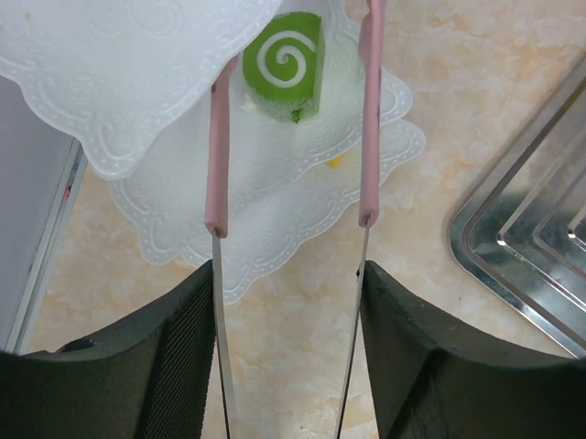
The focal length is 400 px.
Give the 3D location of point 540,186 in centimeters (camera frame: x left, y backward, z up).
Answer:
(-23.1, -36.8, 3.1)

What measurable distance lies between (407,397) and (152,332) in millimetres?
58

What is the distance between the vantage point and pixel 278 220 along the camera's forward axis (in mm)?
380

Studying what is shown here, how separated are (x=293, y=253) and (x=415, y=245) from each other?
0.379ft

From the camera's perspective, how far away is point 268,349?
374 millimetres

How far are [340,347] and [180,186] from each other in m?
0.21

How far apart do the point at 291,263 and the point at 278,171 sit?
15.4 cm

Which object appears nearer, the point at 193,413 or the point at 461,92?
the point at 193,413

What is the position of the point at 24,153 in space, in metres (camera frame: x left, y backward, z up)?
(0.276, -0.400, 0.068)

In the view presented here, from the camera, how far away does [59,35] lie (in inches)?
5.52

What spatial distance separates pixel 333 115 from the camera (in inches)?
9.92

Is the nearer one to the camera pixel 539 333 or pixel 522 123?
pixel 539 333

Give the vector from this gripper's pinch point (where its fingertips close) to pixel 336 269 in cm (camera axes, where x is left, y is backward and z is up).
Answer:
(-4.2, -22.9, -2.8)

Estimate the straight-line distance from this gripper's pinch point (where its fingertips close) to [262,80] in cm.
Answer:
13.3

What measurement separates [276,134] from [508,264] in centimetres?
25.3

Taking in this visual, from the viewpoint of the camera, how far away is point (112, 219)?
40.7 cm

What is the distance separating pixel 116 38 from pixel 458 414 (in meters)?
0.15

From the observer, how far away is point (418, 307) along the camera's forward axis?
100mm

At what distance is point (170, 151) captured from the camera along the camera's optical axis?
260 millimetres

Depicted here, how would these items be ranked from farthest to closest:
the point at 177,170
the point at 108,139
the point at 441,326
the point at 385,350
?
the point at 177,170, the point at 108,139, the point at 385,350, the point at 441,326

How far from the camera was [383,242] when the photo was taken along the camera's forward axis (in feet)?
1.24

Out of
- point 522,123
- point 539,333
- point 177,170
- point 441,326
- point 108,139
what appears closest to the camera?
point 441,326

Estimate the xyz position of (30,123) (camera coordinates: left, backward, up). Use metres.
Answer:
(0.268, -0.398, 0.098)

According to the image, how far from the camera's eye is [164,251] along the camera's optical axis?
0.25 m

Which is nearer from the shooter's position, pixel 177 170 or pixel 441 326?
pixel 441 326

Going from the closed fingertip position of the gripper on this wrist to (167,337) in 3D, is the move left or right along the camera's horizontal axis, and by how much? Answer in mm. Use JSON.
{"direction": "left", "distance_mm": 25}

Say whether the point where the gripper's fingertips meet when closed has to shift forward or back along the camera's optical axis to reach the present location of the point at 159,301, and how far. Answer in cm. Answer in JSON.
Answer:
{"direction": "back", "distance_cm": 4.5}
